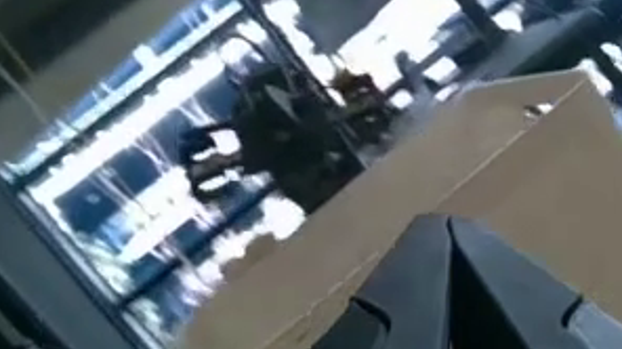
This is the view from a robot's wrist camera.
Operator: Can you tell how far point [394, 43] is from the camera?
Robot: Around 130.8 inches.
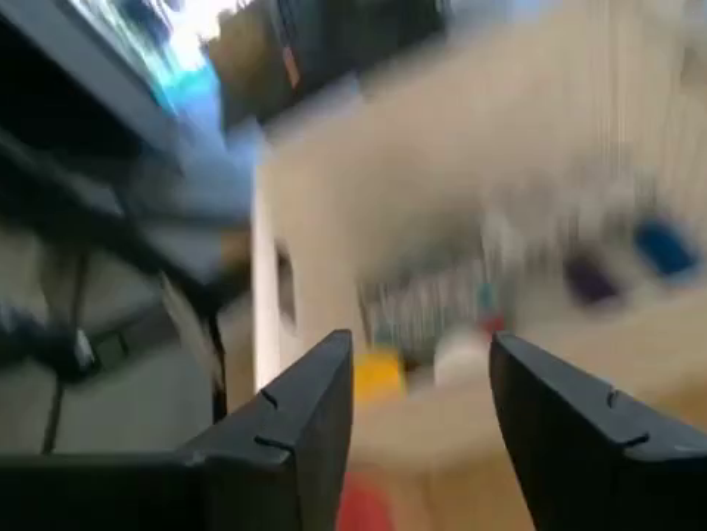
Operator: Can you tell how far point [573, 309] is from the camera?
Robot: Around 18.1 inches.
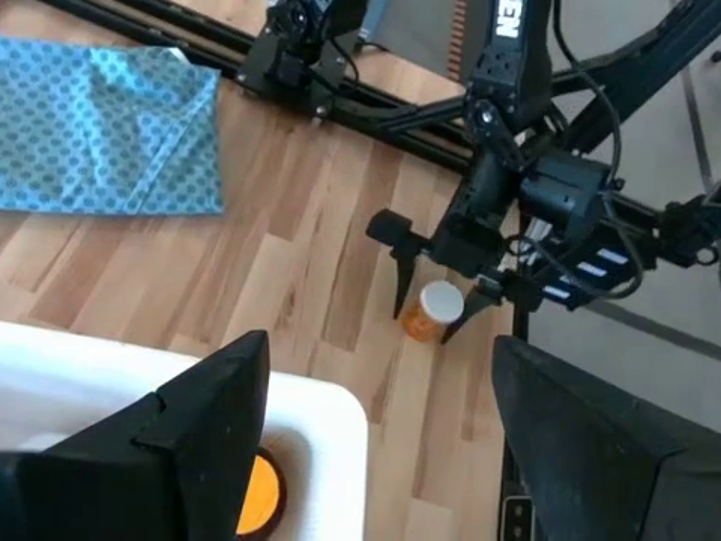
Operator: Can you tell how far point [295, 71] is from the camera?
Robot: Around 23.8 inches.
